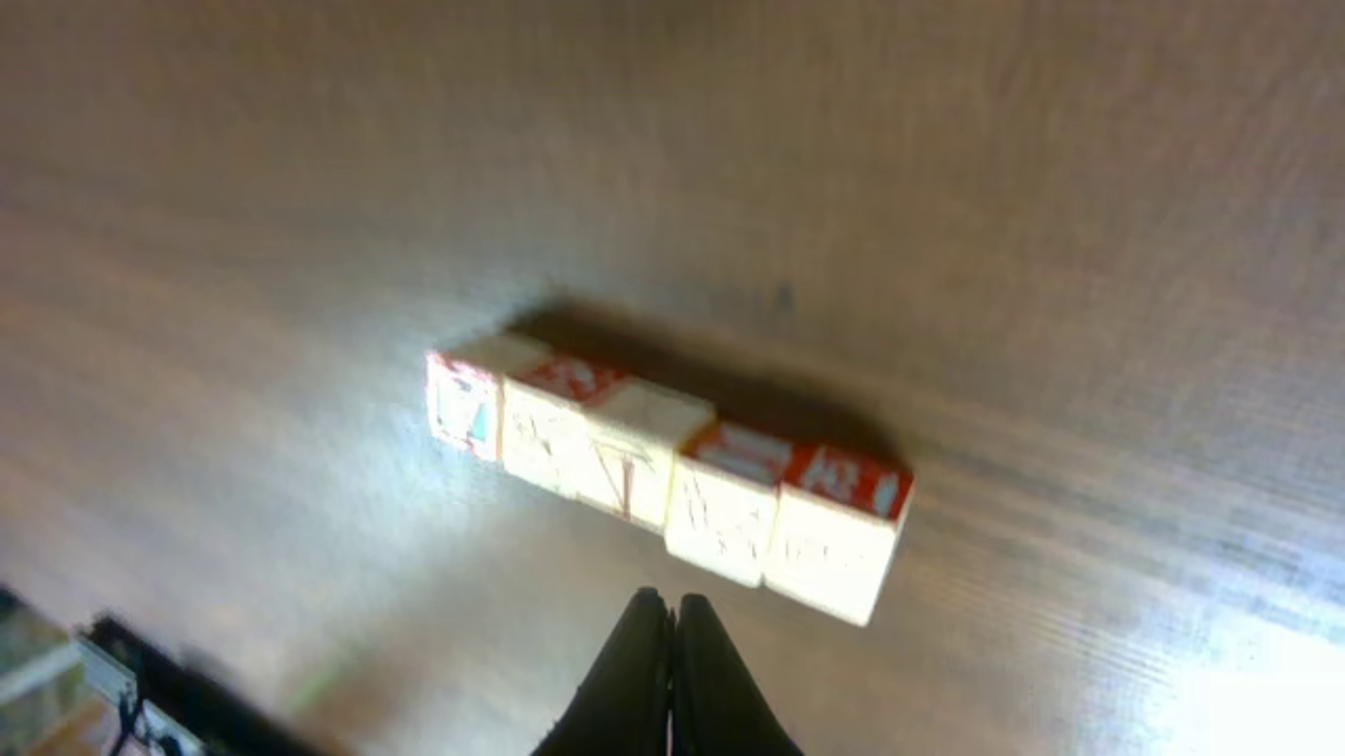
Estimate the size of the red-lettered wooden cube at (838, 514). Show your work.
Actual span ~ 4.2 cm
Endpoints: (809, 604), (858, 456)
Span in pixels = sqrt((858 - 809)**2 + (604 - 456)**2) = 156 px
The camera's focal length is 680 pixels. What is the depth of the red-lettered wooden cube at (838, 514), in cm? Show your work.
Depth = focal length * actual span / span in pixels = 680 * 4.2 / 156 = 18.3 cm
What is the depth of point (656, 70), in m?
0.185
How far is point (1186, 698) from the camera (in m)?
0.171
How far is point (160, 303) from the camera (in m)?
0.347
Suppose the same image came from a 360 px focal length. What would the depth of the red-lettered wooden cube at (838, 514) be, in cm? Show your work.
Depth = focal length * actual span / span in pixels = 360 * 4.2 / 156 = 9.7 cm
